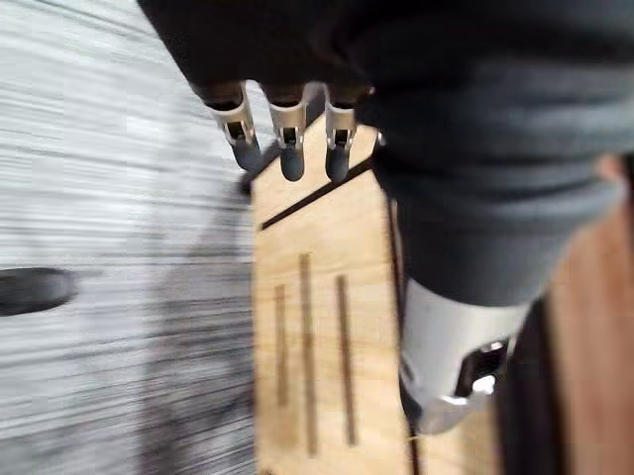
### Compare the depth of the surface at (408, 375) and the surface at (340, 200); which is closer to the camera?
surface at (408, 375)

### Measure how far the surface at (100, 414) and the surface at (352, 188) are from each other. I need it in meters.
0.518

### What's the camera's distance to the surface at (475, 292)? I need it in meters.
0.084

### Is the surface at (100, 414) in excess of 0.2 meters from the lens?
yes

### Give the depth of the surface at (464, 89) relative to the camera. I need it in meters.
0.049

